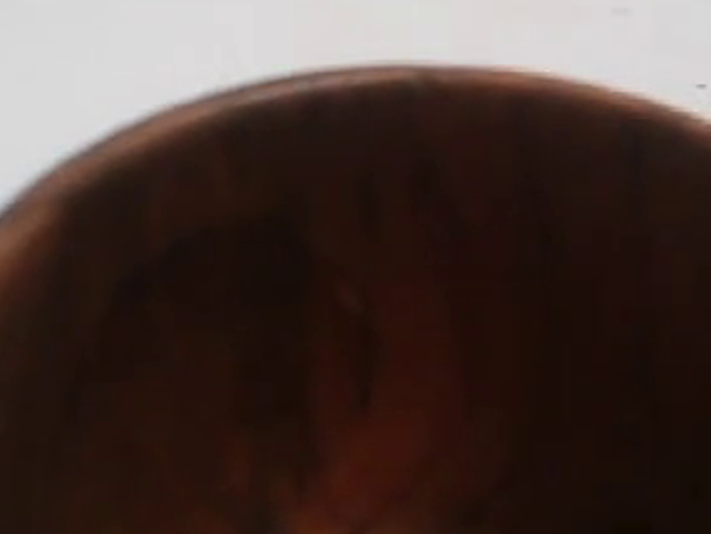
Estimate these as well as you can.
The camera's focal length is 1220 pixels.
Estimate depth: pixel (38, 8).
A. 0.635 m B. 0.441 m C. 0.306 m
C
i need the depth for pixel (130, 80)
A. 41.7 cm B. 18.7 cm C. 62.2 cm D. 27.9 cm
D
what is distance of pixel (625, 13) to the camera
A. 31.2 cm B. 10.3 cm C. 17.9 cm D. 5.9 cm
A
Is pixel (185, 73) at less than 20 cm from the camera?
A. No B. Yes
A
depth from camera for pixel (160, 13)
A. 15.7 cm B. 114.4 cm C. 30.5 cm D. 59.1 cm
C
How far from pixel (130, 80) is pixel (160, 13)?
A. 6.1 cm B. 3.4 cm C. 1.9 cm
B
